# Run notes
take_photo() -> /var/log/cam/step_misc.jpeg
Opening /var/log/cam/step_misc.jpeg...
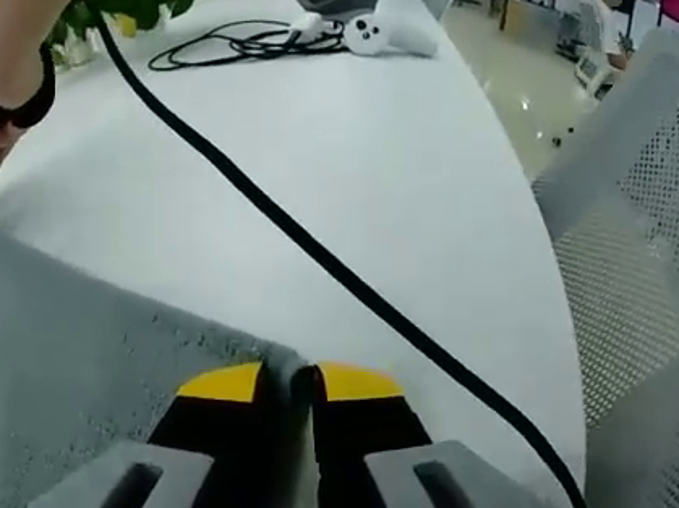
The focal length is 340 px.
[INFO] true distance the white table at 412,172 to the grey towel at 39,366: 24.9 cm.
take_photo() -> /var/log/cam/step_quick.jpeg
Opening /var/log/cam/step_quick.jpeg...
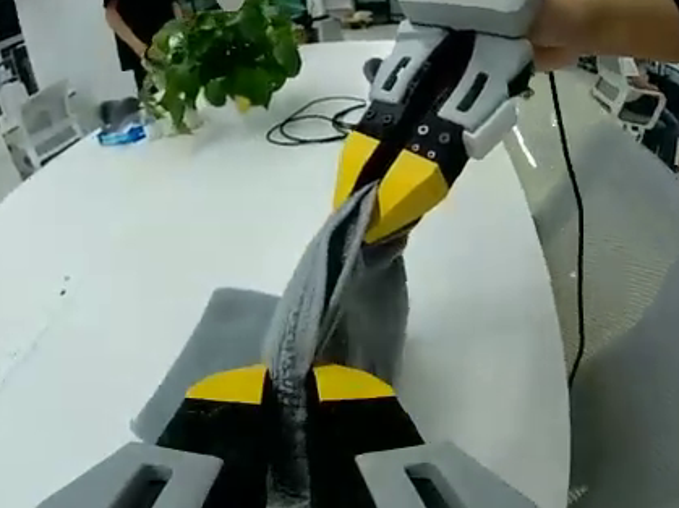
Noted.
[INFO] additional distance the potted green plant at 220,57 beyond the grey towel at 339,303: 42.5 cm.
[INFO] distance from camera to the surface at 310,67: 112.3 cm.
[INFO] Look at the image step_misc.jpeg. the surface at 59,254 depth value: 15.6 cm.
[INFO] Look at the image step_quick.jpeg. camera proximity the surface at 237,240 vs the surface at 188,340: The surface at 188,340.
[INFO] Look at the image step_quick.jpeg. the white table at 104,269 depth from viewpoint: 39.4 cm.
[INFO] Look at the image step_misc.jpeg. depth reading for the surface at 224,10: 75.9 cm.
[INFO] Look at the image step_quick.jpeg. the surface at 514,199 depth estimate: 45.6 cm.
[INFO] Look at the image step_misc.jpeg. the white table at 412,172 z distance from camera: 22.7 cm.
